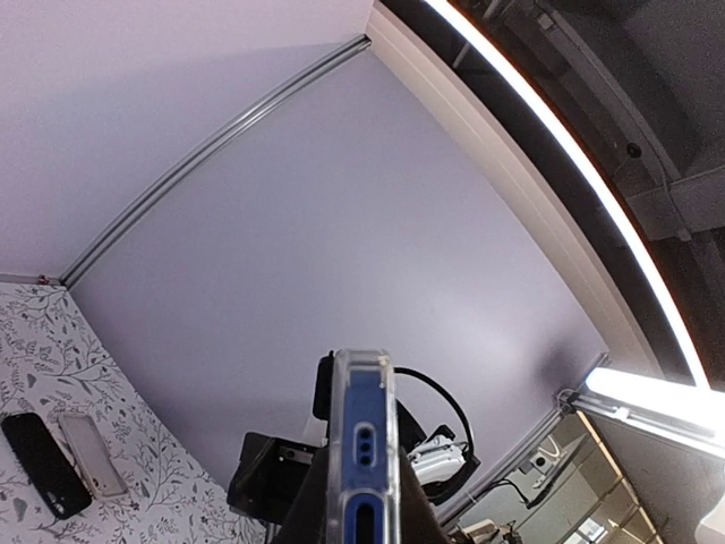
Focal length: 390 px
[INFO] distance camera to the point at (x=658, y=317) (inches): 94.9
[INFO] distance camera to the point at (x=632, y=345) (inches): 95.8
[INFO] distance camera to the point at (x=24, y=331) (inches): 18.7
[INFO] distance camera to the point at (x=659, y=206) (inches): 75.0
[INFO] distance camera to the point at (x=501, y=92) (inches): 96.5
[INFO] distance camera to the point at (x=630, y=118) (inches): 70.3
